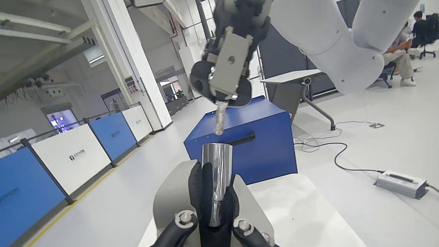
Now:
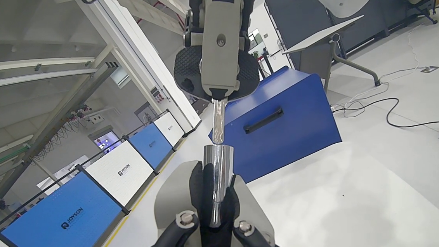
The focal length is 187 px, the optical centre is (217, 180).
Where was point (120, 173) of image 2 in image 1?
[71, 157]
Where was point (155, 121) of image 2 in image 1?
[123, 111]
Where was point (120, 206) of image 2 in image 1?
[64, 194]
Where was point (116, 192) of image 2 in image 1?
[63, 178]
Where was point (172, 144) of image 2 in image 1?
[137, 139]
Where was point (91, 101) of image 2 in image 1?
[55, 72]
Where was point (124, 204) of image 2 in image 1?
[69, 192]
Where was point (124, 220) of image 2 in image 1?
[66, 210]
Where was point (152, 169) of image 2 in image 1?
[110, 161]
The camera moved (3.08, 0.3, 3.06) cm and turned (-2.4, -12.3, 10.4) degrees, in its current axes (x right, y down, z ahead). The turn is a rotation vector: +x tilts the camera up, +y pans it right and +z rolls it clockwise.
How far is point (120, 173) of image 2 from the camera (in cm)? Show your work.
In image 1: (71, 157)
Lens distortion: too large to triangulate
Depth: about 366.4 cm
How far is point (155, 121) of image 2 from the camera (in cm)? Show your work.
In image 1: (123, 111)
Lens distortion: small
Without the rotation = (123, 111) rotated by (2.4, 12.3, -10.4) degrees = (157, 122)
Disparity in x = 157 - 155 = 2 px, too small to triangulate
Depth: about 534.6 cm
